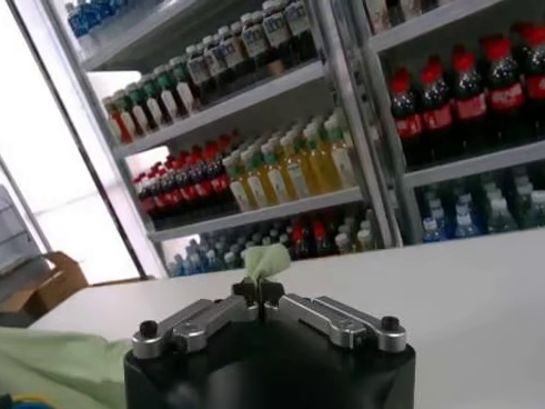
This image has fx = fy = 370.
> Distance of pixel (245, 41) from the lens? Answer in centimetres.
106.9
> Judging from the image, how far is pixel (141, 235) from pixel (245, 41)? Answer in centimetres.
174.1
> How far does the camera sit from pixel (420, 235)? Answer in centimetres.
106.2
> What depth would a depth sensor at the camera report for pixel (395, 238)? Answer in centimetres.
97.4
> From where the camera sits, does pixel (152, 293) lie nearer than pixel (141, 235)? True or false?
True
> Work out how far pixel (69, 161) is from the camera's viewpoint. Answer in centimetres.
246.4
